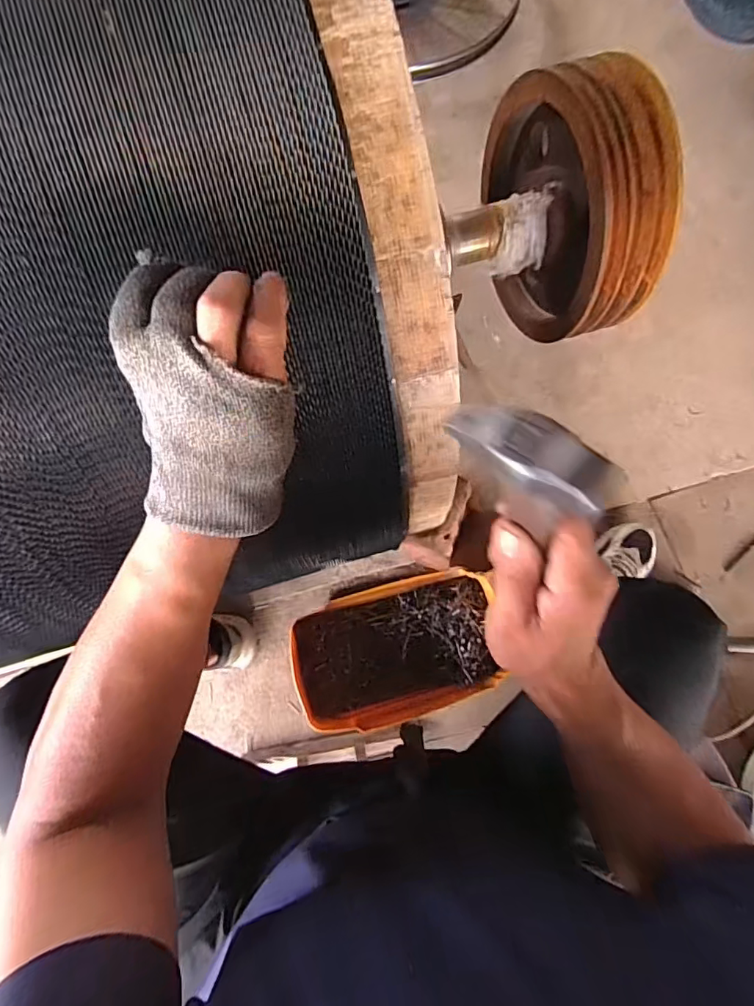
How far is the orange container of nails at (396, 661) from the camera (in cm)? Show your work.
Endpoints: (290, 653), (491, 595)
Physical size ≈ 21.5 cm
Size in the image = √((491 − 290)² + (653 − 595)²) = 209 px
Focal length ≈ 520 px
Depth = focal length × physical size / size in the image = 520 × 21.5 / 209 = 53.5 cm
